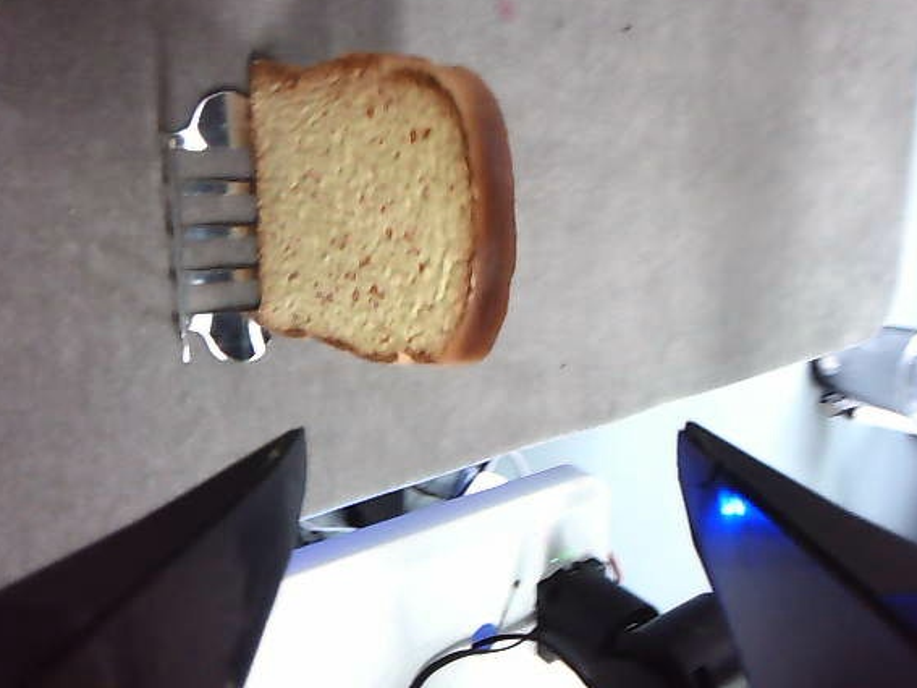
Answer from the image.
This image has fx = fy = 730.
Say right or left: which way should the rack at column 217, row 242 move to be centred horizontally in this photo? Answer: right
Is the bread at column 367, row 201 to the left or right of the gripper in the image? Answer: left
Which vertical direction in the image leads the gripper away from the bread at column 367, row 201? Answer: down
